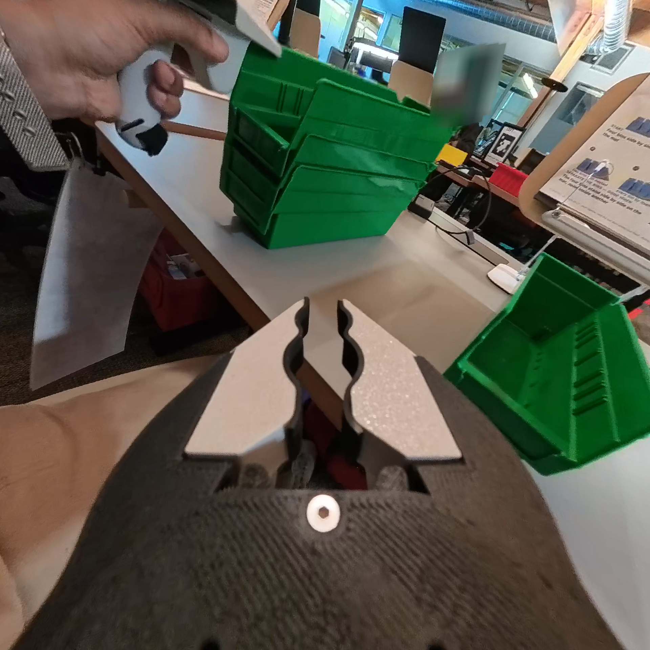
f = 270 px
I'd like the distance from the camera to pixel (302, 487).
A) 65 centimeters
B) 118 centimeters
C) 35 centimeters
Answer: A
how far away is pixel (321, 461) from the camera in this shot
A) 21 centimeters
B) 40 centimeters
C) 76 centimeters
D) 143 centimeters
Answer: C
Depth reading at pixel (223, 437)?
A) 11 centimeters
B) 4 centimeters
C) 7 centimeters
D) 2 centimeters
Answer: C
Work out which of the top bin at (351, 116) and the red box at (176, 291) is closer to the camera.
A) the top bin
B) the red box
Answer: A
